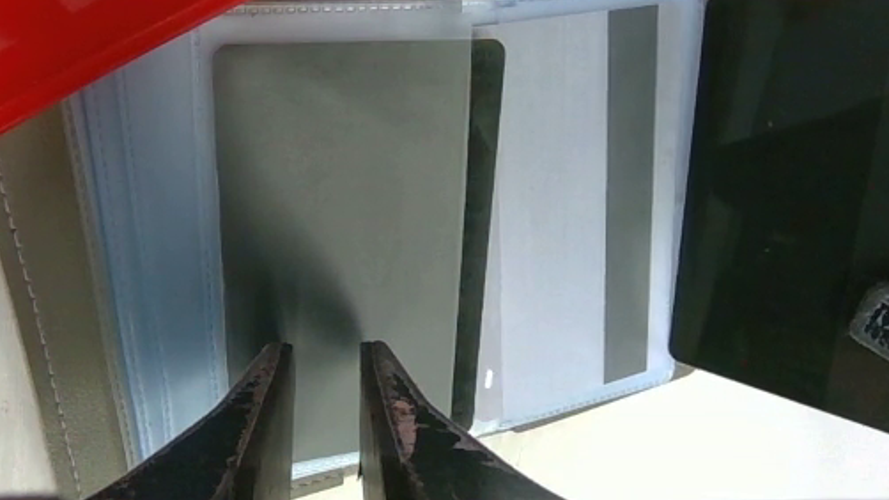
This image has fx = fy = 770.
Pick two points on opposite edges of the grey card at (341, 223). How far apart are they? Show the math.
True span ≈ 8.3 cm
Endpoints: (341, 43), (341, 454)
Span in the image = 454 - 43 = 411 px
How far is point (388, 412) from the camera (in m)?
0.10
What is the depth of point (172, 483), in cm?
8.1
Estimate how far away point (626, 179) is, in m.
0.17
